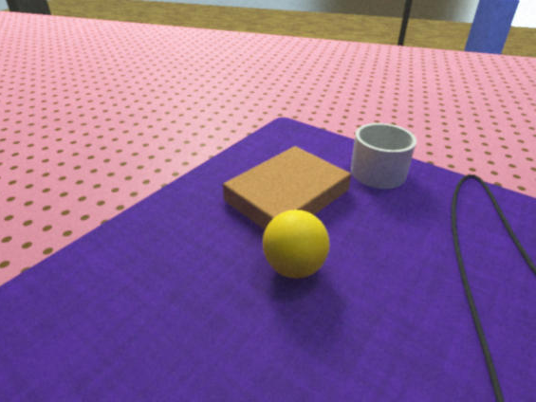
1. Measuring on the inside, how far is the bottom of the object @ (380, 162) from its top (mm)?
31
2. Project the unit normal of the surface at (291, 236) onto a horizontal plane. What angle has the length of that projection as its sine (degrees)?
35
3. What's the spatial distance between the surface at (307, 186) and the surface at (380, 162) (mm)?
62
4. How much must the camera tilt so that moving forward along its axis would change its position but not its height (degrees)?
39
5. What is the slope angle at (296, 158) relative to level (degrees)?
0
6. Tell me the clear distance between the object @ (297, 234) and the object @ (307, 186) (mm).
5
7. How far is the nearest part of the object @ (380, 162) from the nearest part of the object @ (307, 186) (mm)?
16
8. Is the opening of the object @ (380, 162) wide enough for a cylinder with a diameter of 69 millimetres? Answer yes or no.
no
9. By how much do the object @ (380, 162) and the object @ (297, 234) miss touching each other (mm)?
87
